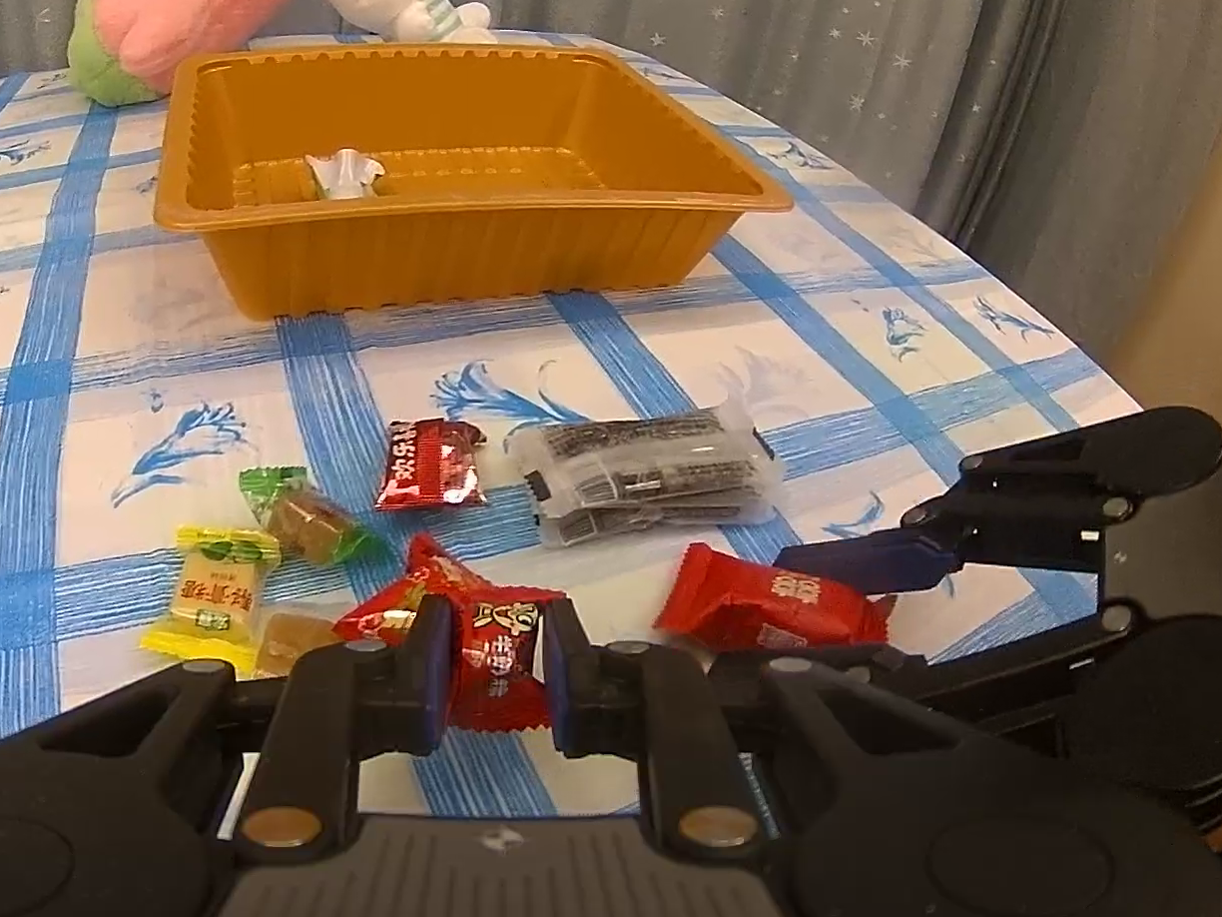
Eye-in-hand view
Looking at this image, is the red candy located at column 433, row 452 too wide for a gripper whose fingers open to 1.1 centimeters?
yes
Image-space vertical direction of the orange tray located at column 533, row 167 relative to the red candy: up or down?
up
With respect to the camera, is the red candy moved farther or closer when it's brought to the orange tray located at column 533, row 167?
farther
